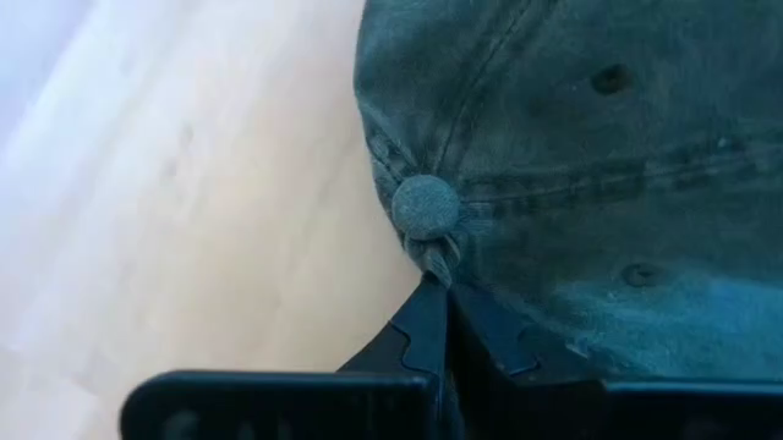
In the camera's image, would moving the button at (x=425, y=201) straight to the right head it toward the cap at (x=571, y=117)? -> Yes.
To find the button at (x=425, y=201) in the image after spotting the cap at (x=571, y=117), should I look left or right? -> Left.
